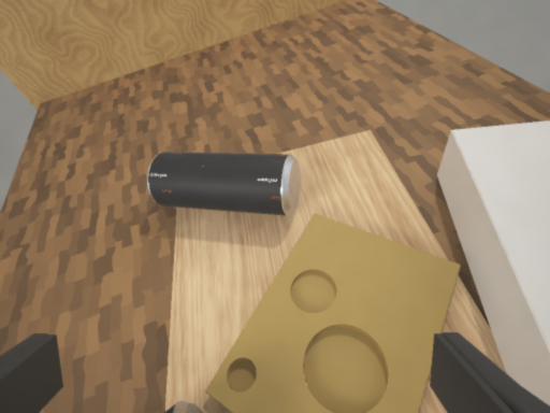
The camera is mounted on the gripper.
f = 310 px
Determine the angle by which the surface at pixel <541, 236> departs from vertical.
90 degrees
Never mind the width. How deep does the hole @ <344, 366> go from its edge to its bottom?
0.7 cm
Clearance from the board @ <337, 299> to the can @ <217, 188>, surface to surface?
1.7 cm
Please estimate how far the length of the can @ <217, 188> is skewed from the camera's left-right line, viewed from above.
13 degrees
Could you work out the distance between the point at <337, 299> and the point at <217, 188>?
13.0 cm
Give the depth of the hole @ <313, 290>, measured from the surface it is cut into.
0.4 cm
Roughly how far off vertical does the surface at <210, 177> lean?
55 degrees
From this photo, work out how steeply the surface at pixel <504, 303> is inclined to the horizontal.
90 degrees
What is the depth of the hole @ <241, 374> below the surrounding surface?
0.8 cm
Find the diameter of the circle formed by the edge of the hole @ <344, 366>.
5.1 cm
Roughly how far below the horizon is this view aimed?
50 degrees
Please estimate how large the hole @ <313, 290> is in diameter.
3.3 cm
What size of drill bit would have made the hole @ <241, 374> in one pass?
2.0 cm
